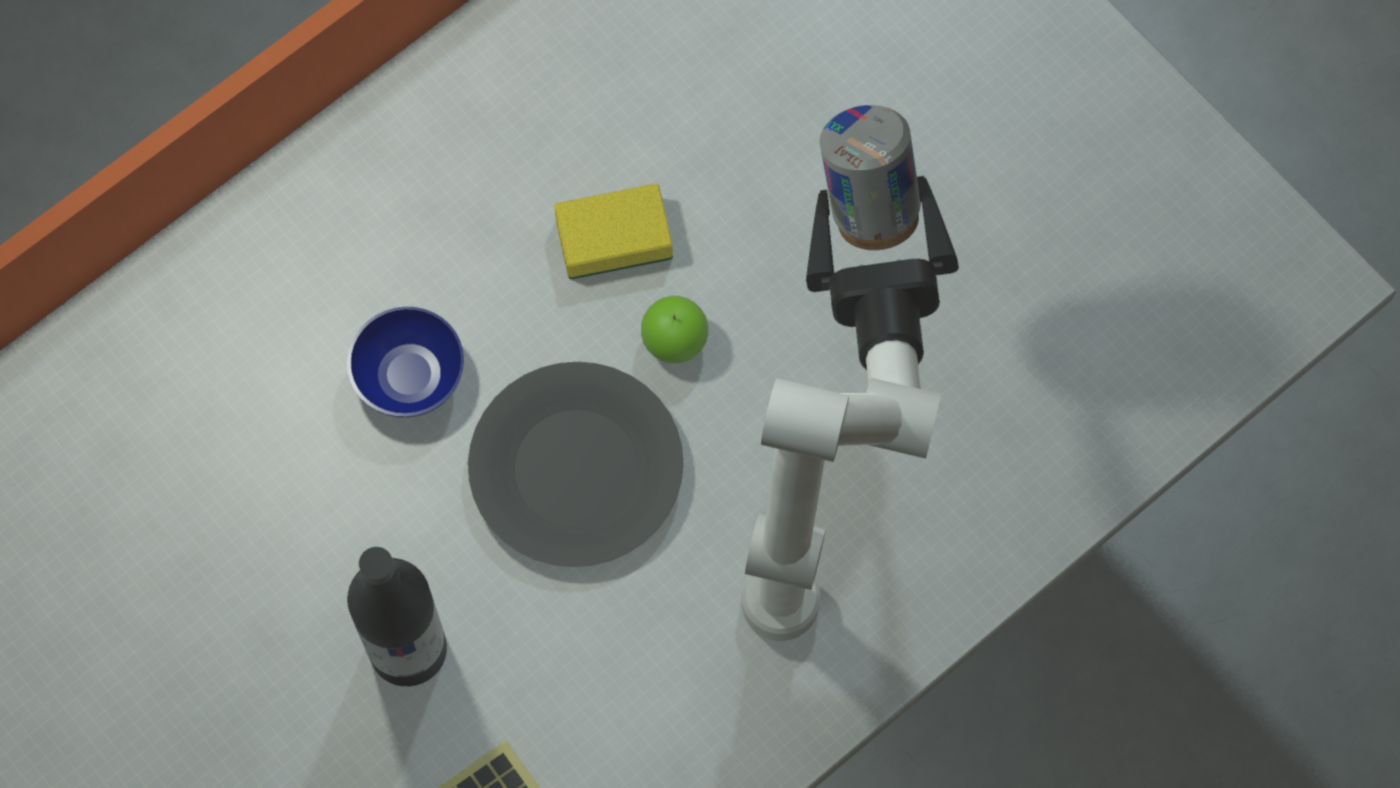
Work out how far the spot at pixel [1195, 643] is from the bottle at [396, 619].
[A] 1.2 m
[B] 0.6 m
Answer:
A
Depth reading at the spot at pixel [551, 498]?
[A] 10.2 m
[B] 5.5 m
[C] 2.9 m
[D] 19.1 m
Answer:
C
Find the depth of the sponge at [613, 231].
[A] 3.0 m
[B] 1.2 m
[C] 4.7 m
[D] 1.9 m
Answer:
A
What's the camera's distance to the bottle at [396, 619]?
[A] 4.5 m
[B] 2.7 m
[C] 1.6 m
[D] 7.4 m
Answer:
B
